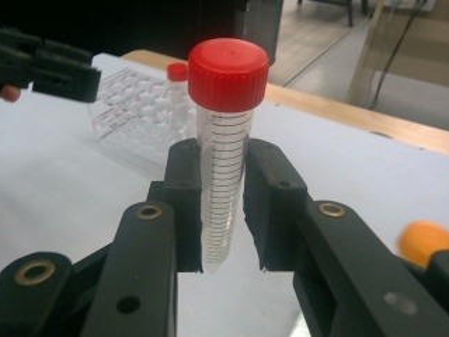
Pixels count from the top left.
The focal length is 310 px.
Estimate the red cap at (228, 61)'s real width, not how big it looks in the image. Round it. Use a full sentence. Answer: A grasp on the red cap at (228, 61) requires a jaw opening of about 2 cm.
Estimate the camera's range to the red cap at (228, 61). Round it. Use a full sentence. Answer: The distance between the lens and the red cap at (228, 61) is 7 cm.
